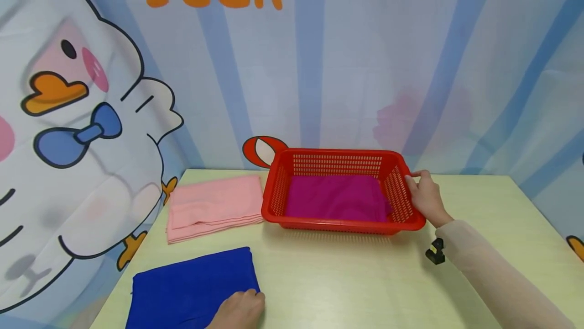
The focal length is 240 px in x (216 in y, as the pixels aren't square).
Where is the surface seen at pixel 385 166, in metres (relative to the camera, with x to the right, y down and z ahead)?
(0.261, 0.006, 0.667)

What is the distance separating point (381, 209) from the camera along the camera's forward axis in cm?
59.0

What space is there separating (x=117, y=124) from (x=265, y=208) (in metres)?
0.353

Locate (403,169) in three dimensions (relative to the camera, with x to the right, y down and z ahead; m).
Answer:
(0.279, 0.014, 0.593)

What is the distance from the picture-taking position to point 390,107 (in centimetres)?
57.1

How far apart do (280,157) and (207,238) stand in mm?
292

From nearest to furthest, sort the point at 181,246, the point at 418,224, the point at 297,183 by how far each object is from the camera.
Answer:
the point at 418,224, the point at 181,246, the point at 297,183

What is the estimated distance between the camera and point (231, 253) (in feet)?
1.722

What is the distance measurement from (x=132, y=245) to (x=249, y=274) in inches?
11.65

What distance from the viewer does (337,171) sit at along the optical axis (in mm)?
689

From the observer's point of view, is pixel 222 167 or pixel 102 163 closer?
pixel 102 163

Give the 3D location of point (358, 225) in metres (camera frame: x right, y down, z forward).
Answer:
(0.141, 0.143, 0.504)

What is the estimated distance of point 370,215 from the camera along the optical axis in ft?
1.884

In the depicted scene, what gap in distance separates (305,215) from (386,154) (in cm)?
29.0

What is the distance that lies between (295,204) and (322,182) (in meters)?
0.104

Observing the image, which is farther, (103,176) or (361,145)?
(361,145)

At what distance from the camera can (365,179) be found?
664mm

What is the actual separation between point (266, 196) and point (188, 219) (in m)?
0.226

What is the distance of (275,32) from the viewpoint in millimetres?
461

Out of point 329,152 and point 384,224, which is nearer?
point 384,224

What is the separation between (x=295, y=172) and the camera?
0.693m

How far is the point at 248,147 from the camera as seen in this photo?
693mm

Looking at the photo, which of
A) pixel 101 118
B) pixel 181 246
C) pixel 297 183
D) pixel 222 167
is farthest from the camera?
pixel 222 167
